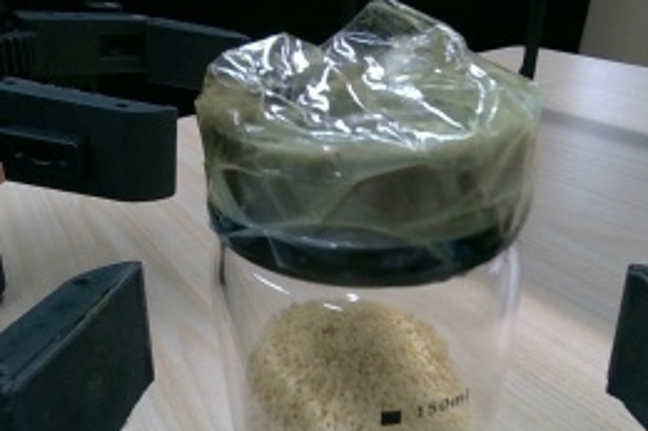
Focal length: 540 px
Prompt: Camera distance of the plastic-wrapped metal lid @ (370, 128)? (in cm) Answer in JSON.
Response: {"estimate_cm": 6.9}

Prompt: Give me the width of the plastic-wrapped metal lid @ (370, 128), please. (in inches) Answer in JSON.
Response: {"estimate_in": 1.9}

